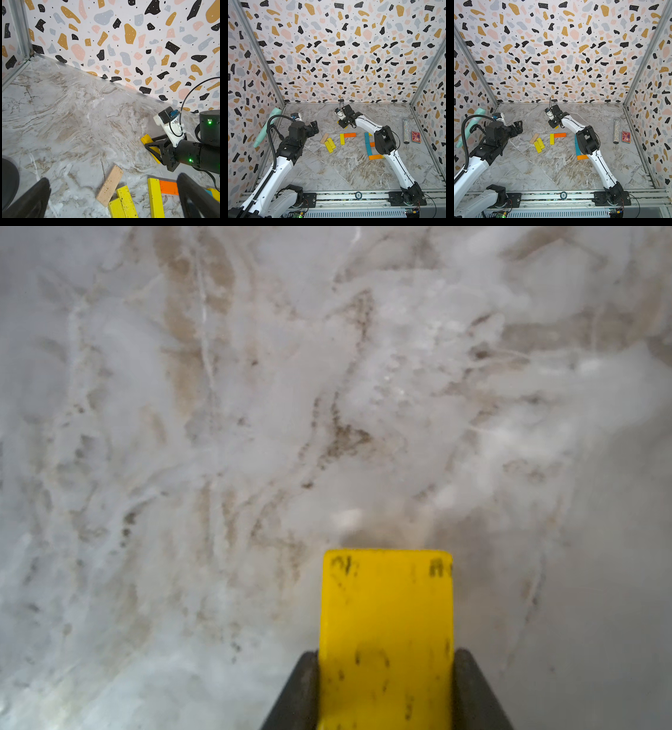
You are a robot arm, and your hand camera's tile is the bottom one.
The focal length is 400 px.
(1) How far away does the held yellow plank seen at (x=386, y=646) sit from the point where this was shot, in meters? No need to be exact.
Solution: 0.09m
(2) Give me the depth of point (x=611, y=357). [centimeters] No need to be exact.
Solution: 11cm
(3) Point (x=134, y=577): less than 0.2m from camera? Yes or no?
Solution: Yes
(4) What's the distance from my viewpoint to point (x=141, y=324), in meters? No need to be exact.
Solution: 0.12m
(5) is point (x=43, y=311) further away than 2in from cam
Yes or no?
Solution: Yes
